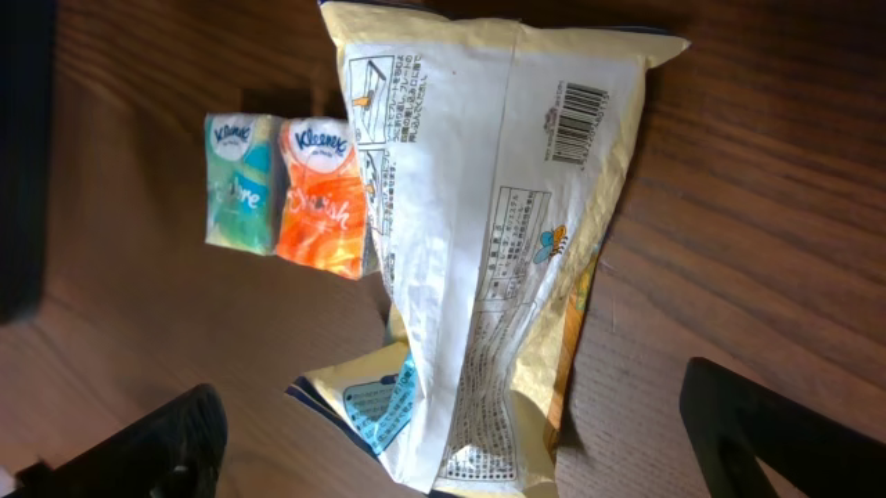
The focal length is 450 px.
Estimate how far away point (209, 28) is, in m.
0.27
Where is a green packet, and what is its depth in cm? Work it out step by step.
Position in the image: (244, 163)
Endpoints: (244, 113), (246, 250)
Apparent size = √((246 - 244)² + (250 - 113)²) = 137 px
True size ≈ 7.1 cm
Depth = focal length · true size / apparent size = 450 · 7.1 / 137 = 23.3 cm
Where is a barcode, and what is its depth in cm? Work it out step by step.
Position in the image: (586, 98)
Endpoints: (569, 162), (588, 87)
Apparent size = √((588 - 569)² + (162 - 87)²) = 77 px
True size ≈ 2.4 cm
Depth = focal length · true size / apparent size = 450 · 2.4 / 77 = 14.0 cm
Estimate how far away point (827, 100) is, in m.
0.15
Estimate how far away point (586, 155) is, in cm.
15.2
